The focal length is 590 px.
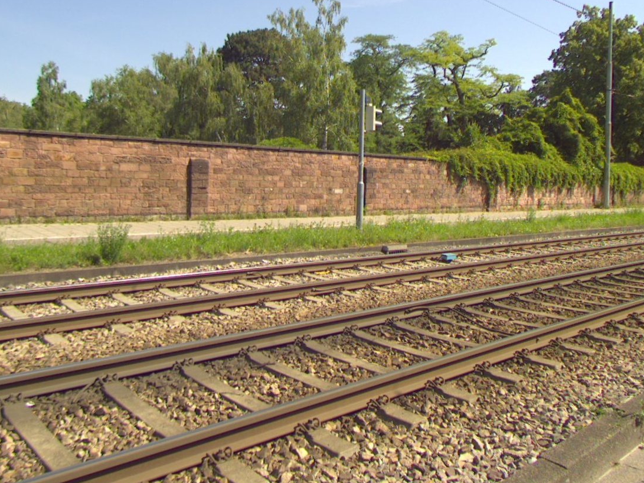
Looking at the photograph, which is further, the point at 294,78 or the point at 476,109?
the point at 476,109

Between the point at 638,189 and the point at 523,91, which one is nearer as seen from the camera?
the point at 638,189

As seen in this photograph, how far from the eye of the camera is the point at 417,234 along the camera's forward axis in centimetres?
1369

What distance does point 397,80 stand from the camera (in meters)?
75.7

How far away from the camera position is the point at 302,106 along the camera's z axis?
38.1 m

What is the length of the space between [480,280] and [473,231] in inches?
221

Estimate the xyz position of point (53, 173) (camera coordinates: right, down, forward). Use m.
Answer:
(-6.23, -1.49, 13.21)

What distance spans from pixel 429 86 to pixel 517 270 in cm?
4704

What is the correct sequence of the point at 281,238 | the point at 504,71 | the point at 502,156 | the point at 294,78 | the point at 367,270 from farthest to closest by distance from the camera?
the point at 504,71, the point at 294,78, the point at 502,156, the point at 281,238, the point at 367,270

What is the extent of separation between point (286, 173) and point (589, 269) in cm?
999

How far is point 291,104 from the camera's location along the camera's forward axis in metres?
38.0

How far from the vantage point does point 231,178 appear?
16552 mm

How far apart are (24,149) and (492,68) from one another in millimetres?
39563

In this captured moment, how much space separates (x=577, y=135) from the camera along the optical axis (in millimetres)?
31345

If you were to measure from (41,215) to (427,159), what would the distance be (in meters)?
14.4

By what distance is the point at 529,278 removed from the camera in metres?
9.68

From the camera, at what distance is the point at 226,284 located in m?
8.47

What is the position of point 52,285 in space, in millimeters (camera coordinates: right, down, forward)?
(-3199, 505, 6864)

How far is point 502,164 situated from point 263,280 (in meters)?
19.2

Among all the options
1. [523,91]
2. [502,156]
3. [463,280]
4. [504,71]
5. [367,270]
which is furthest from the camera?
[523,91]

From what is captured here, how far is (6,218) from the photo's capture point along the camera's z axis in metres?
12.6

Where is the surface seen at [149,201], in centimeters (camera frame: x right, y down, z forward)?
(-445, -99, 1490)

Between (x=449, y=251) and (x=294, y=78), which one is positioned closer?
(x=449, y=251)
